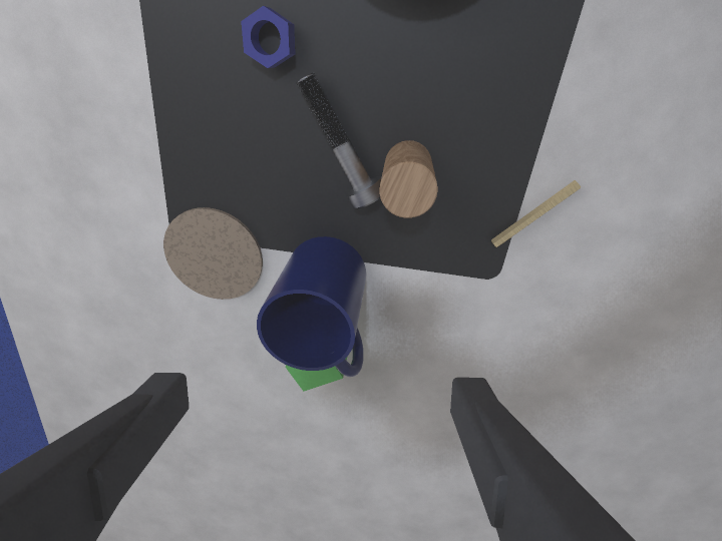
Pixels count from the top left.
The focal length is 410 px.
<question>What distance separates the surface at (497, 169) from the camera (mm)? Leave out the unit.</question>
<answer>317</answer>
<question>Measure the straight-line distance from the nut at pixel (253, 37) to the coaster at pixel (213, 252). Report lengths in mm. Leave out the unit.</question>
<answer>183</answer>
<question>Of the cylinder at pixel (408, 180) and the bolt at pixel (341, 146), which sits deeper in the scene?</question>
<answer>bolt</answer>
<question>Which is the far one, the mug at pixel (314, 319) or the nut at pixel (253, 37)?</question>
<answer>mug</answer>
